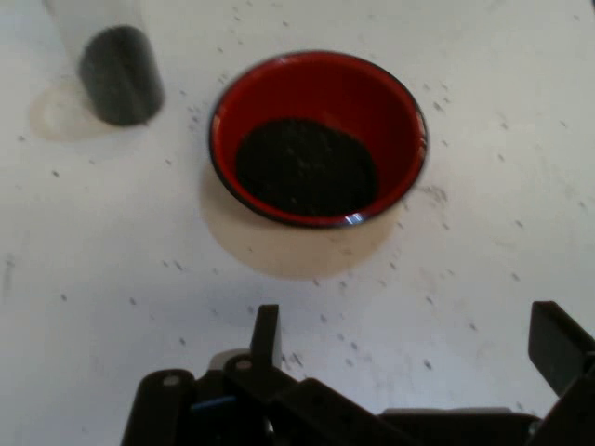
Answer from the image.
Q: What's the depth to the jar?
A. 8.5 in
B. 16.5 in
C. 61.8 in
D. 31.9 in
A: B.
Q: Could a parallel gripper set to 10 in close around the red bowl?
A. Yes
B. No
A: A.
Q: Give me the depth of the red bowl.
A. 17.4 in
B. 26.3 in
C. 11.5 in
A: A.
